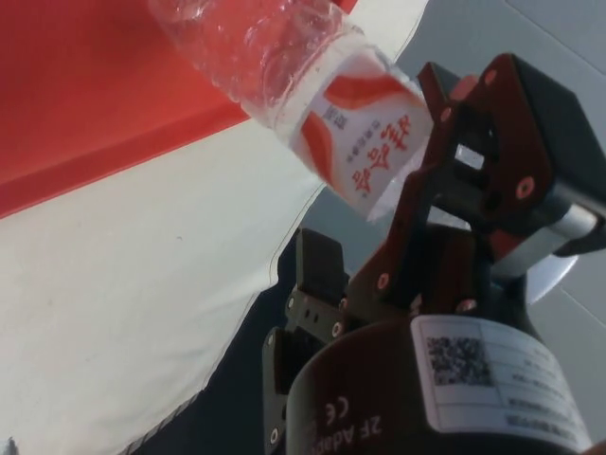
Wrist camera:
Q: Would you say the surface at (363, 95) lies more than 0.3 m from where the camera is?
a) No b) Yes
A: a)
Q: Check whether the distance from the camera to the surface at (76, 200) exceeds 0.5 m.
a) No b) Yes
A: a)
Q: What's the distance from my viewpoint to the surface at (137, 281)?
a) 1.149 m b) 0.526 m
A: b)
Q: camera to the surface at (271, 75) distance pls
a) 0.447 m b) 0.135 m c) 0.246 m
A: c)
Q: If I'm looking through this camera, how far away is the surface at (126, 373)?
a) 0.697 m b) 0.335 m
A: a)
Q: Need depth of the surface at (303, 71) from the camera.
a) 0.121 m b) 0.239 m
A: b)
